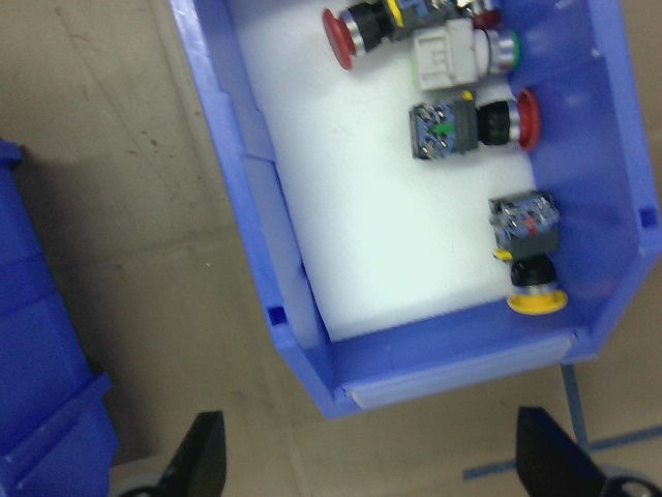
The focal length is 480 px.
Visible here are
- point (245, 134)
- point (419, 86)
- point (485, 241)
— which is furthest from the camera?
point (485, 241)

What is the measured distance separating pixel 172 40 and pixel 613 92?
290 millimetres

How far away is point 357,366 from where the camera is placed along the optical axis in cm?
33.5

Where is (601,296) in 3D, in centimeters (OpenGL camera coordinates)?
(16.0, -2.9, -28.8)

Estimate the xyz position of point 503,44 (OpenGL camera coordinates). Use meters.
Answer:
(0.103, 0.125, -0.294)

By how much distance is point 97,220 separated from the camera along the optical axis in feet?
1.213

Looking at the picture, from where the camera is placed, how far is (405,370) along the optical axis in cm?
31.9

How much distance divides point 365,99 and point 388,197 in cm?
7.1

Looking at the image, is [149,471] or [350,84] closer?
[350,84]

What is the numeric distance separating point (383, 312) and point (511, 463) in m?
0.175

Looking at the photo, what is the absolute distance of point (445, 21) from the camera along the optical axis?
29.7 cm

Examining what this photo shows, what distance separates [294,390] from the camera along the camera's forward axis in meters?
0.390

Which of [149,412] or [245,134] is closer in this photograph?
[245,134]

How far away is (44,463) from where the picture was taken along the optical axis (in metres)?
0.296

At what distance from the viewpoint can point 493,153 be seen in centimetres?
34.4

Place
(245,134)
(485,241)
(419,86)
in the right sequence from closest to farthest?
(245,134), (419,86), (485,241)

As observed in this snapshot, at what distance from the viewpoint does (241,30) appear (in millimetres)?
328

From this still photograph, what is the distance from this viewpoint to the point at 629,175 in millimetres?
236

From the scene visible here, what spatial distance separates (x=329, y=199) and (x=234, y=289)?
0.105 metres

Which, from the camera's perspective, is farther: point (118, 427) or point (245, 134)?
point (118, 427)

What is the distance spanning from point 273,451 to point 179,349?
11.6 cm

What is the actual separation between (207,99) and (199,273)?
0.176 metres

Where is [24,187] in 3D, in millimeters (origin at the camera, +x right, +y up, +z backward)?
(-239, 46, -366)
